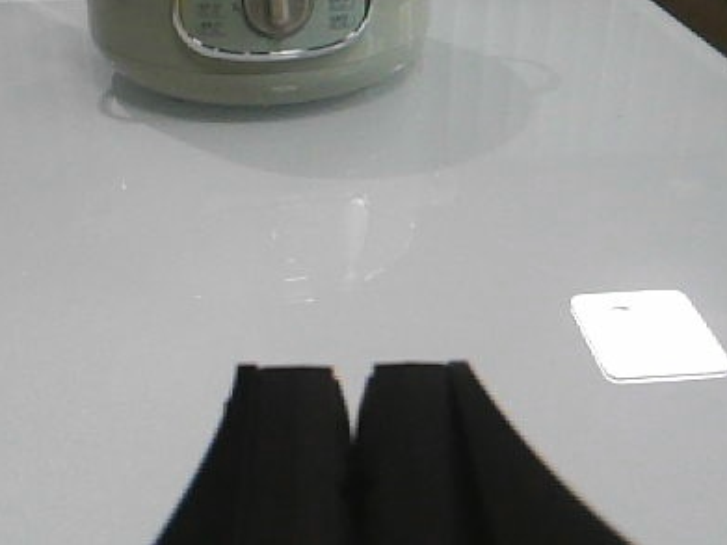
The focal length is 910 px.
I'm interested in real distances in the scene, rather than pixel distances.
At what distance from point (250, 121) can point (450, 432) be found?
1.673ft

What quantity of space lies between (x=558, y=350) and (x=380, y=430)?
304 mm

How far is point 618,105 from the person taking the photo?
2.055ft

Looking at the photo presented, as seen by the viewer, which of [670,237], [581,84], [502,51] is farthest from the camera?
[502,51]

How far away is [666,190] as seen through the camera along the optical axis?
52.5cm

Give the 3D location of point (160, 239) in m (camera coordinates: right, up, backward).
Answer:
(-0.105, 0.017, -0.473)

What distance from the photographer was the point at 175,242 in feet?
1.54

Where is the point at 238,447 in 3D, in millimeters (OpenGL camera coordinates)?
(-13, -18, -100)

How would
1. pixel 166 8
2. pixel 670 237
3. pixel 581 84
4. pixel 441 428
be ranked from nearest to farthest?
pixel 441 428
pixel 670 237
pixel 166 8
pixel 581 84

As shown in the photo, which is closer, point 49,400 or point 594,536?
point 594,536

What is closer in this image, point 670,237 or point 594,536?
point 594,536

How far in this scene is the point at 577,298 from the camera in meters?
0.43

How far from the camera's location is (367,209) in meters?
0.50

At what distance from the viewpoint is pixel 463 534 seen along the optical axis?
0.09 meters

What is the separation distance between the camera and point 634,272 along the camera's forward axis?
0.45 meters

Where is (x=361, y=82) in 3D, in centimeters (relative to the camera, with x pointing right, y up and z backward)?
(-0.1, 12.6, -60.1)

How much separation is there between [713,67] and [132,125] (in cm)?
42.8

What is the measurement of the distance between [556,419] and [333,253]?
147 mm

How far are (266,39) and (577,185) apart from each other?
0.20 m

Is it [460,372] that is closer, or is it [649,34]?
[460,372]

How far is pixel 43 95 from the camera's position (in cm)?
62.7

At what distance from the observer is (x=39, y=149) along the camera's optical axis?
1.834ft

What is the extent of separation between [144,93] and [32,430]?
1.085 feet
